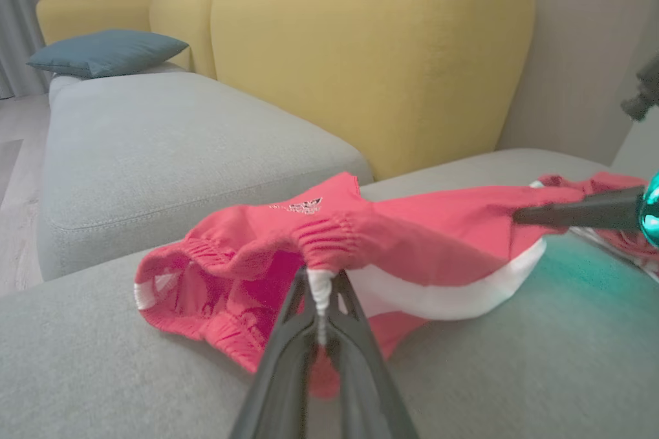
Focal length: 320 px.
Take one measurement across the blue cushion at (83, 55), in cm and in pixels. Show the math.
True span ~ 65.7 cm
Edges: (27, 62), (188, 44)
Span in the image = sqrt((188 - 27)**2 + (62 - 44)**2) = 162 px
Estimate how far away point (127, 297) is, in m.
0.241
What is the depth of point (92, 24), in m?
1.954
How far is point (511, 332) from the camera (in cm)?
20.9
